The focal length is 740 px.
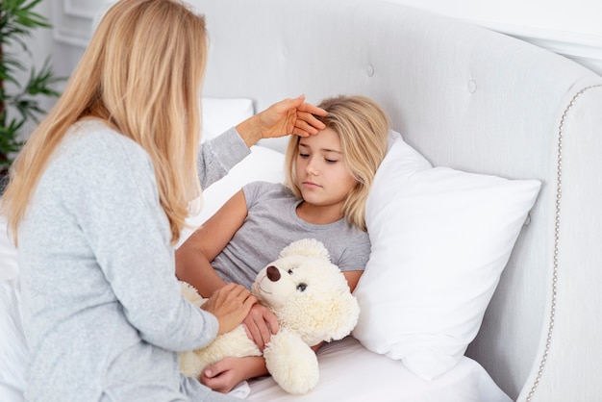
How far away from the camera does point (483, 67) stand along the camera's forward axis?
1567mm

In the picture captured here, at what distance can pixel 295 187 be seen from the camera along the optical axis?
1.84 meters

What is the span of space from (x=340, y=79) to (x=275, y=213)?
505 millimetres

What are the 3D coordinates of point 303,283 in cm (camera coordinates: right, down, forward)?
(0, 16, 144)

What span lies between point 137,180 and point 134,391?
12.7 inches

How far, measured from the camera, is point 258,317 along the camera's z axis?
1.42 meters

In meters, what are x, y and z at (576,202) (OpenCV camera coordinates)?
(0.50, 0.00, 1.35)

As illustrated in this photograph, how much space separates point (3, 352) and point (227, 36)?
4.83 ft

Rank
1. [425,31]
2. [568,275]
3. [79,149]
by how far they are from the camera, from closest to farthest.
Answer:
1. [79,149]
2. [568,275]
3. [425,31]

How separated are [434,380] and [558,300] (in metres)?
0.28

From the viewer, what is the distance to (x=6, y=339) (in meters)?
1.38

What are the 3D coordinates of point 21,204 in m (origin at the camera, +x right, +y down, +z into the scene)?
(-0.45, 0.01, 1.21)

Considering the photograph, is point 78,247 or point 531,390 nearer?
point 78,247

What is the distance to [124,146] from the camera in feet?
3.62

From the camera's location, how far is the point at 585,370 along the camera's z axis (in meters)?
1.40

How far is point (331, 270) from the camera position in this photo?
4.78 feet

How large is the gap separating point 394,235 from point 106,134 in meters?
0.67

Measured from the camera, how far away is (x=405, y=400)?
4.54 feet

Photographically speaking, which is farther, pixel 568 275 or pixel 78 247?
pixel 568 275

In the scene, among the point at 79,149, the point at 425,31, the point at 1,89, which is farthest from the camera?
the point at 1,89

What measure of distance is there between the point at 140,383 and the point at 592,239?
0.84m

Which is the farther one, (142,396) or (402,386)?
(402,386)

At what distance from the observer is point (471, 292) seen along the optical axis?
1.45 m
